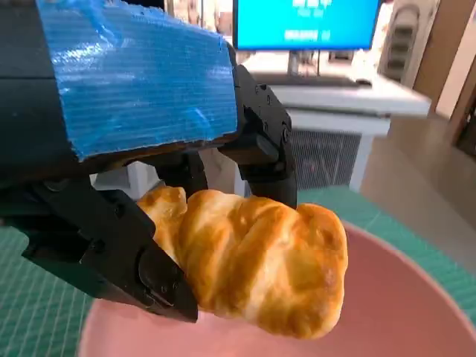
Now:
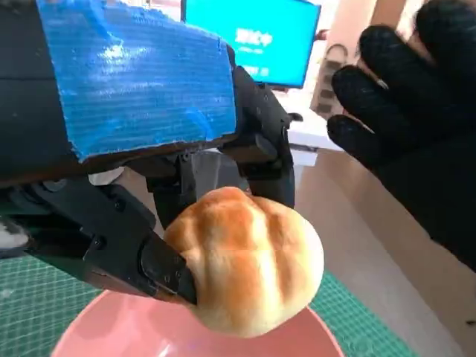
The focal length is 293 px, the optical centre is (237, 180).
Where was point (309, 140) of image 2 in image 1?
[379, 106]
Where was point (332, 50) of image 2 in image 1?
[401, 13]
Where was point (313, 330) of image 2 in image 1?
[413, 290]
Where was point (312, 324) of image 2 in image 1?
[412, 283]
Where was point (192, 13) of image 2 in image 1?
out of view
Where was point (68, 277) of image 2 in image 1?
hidden
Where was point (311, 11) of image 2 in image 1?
out of view
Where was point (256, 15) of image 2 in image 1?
out of view
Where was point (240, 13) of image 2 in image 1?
out of view
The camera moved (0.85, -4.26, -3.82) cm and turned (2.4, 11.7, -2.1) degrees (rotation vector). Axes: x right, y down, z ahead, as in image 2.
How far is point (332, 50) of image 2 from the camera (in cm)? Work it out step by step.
Same point in image 1: (401, 13)
Lens distortion: small
With the camera's turn undone = (401, 13) rotated by (-2.4, -11.7, 2.1) degrees = (332, 47)
Parallax in y = 47 − 50 = -3 px, too small to triangulate
Depth by eye ≈ 437.1 cm
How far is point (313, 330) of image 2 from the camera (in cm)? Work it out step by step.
Same point in image 1: (413, 290)
Lens distortion: small
With the camera's turn undone = (413, 290) rotated by (-2.4, -11.7, 2.1) degrees = (338, 298)
Parallax in y = 298 − 330 = -32 px
Pixels from centre = 298 − 180 = 118 px
Depth = (focal length × move down − pixels from centre × move ahead) / parallax = (293 × (-4.26) − 118 × (-3.82)) / (-32) = (-1248.18 − (-450.76)) / (-32) = -797.42 / (-32) = 24.9 cm
